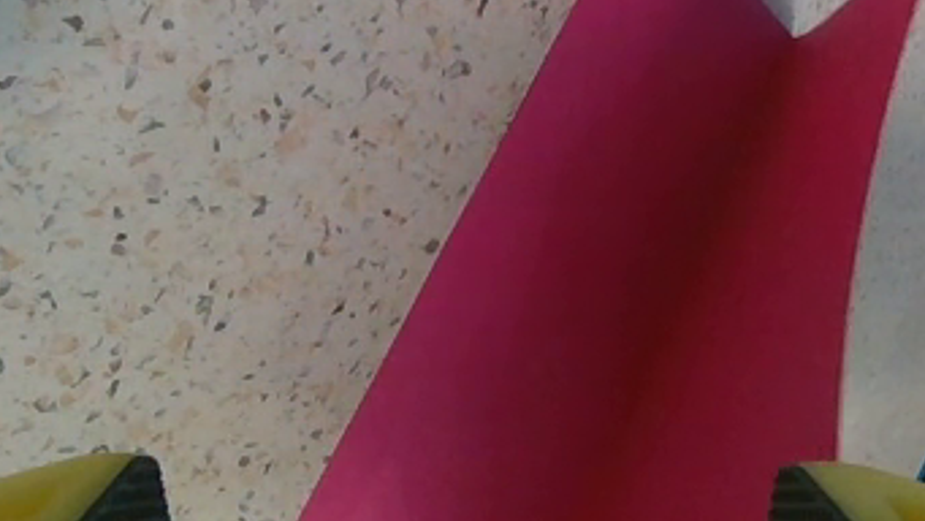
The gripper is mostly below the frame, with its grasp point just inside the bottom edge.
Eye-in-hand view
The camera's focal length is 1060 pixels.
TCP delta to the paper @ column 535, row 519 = Right: 1.7 cm, down: 13.1 cm, forward: 11.7 cm.
